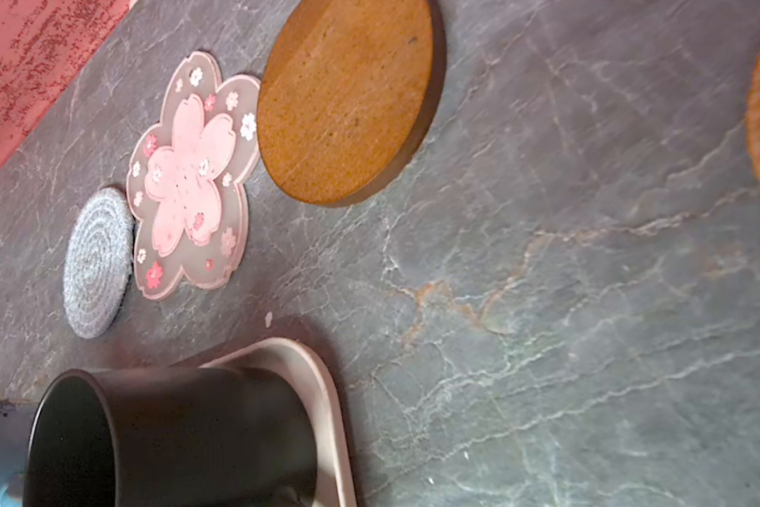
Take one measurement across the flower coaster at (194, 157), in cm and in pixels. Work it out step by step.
True span ~ 14.2 cm
Opposite edges: (173, 289), (210, 55)
Apparent span = sqrt((210 - 173)**2 + (289 - 55)**2) = 237 px
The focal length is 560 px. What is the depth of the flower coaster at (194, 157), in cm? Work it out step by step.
Depth = focal length * true span / apparent span = 560 * 14.2 / 237 = 33.6 cm
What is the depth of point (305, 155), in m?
0.27
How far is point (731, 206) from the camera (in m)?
0.16
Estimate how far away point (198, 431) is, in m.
0.21
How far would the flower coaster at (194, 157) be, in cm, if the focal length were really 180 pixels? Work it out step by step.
Depth = focal length * true span / apparent span = 180 * 14.2 / 237 = 10.8 cm
